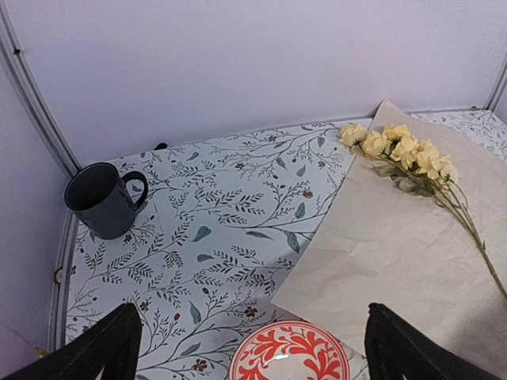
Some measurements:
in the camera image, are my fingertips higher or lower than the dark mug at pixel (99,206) lower
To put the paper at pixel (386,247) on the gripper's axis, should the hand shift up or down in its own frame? down
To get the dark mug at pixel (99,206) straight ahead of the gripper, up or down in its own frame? down
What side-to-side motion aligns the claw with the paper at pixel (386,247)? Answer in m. right: 0.190
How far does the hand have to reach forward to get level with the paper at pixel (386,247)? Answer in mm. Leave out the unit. 212
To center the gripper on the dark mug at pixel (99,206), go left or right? left
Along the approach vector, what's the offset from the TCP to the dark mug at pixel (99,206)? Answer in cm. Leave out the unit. 20.9
